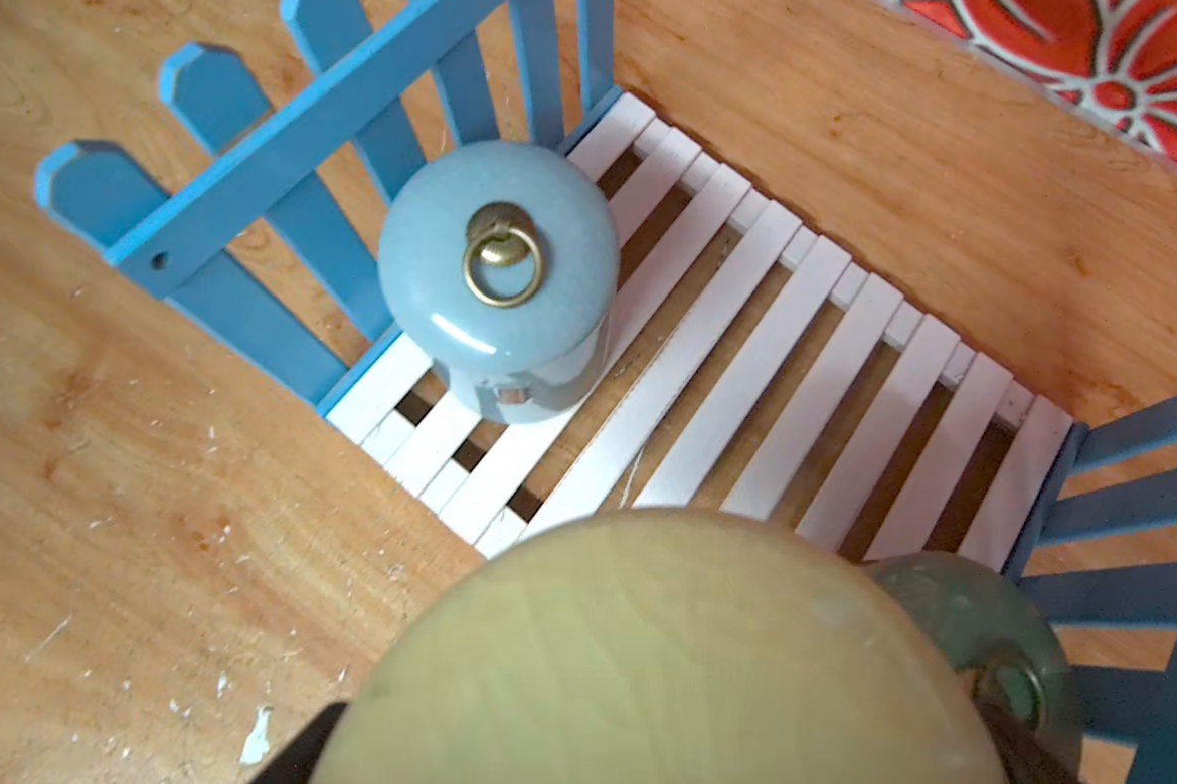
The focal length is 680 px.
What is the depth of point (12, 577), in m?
0.278
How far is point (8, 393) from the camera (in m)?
0.301
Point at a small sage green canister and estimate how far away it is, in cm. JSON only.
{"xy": [495, 247], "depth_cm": 21.7}
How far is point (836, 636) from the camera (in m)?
0.072
